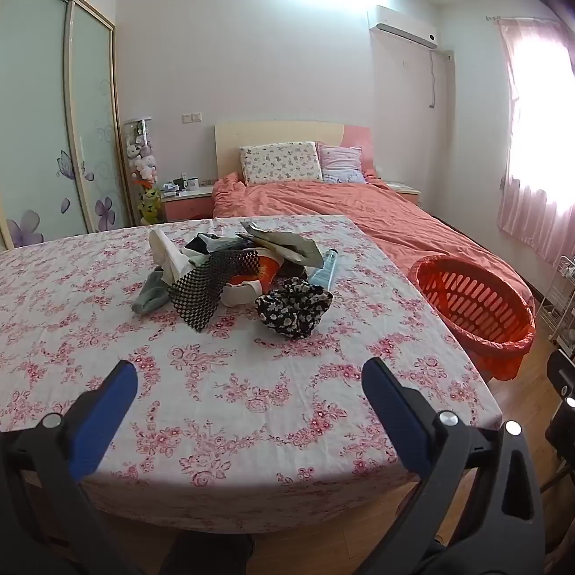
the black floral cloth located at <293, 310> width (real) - 6.5 centimetres
